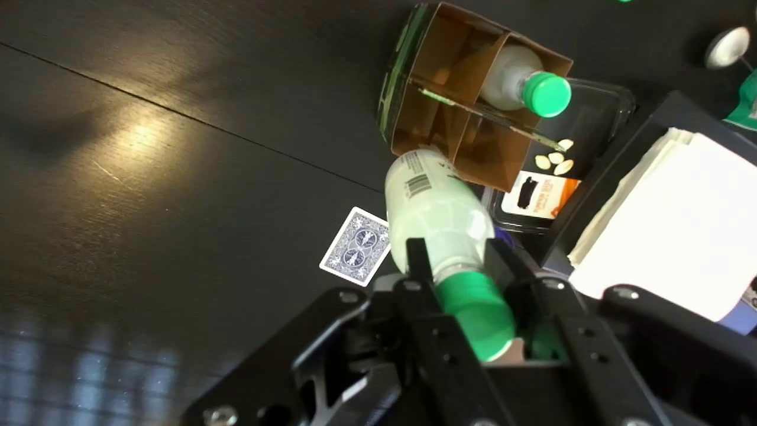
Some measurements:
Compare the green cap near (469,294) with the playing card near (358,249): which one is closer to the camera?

That would be the green cap.

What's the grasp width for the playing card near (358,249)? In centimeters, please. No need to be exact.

Somewhere near 6 cm.

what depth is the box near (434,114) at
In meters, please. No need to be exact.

It's roughly 0.40 m from the lens.

